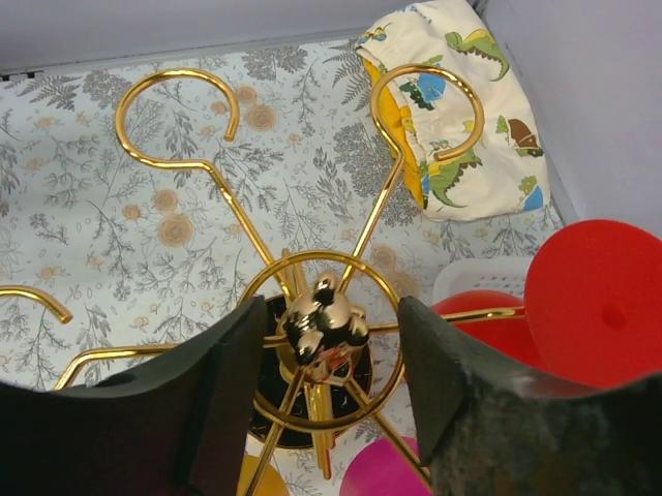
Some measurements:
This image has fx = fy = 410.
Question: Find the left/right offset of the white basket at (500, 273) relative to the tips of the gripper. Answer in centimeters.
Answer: 15.4 centimetres to the right

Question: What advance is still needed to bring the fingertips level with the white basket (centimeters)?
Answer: 14.6 centimetres

